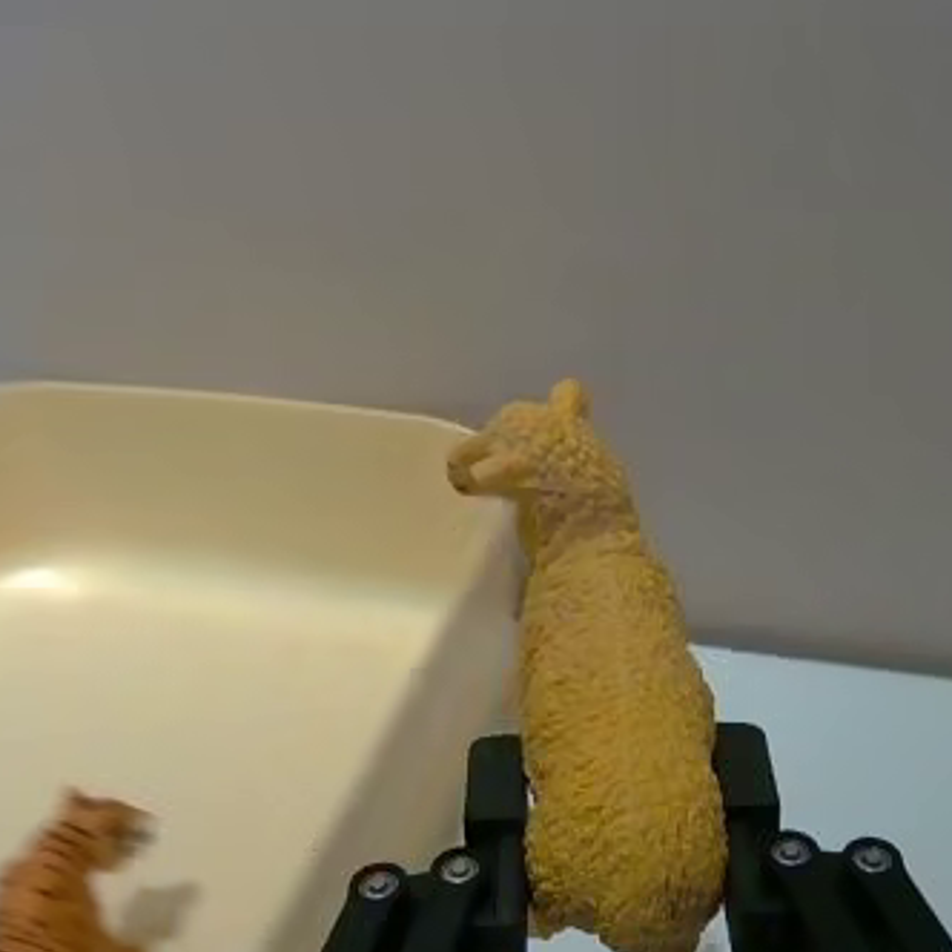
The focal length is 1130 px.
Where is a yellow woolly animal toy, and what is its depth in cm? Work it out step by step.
Pixel: (609, 675)
Opposite edges: (520, 707), (701, 674)
Span in the image = √((701 - 520)² + (707 - 674)²) = 184 px
Actual span ≈ 2.7 cm
Distance from the camera = focal length · actual span / span in the image = 1130 · 2.7 / 184 = 16.6 cm
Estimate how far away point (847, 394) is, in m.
0.331
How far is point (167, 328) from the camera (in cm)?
38.8
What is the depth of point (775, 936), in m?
0.146
